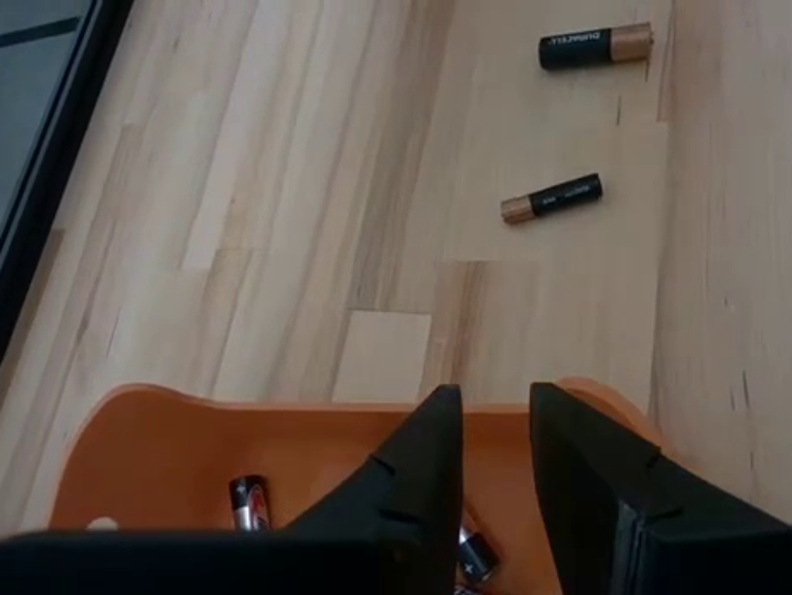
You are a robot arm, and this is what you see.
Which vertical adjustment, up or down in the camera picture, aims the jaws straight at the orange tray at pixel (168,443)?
down

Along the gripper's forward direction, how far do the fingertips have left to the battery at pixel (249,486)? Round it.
approx. 10 cm

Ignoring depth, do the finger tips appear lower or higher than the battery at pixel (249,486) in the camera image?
higher

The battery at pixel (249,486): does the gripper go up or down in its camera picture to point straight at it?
down

